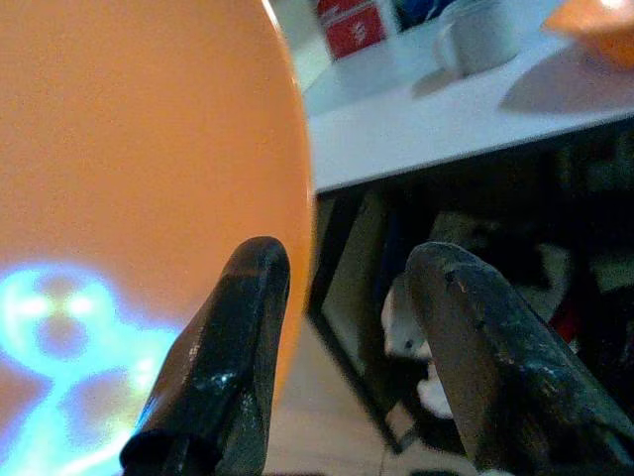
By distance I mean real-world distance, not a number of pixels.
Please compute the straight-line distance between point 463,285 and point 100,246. around 120 millimeters
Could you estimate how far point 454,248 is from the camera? around 91 millimeters
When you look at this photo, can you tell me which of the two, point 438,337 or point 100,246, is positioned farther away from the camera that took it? point 100,246
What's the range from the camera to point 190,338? around 64 millimeters
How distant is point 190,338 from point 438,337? around 52 millimeters
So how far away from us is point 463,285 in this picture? around 74 millimeters
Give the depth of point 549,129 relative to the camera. around 332 millimeters
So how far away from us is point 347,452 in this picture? around 884 millimeters
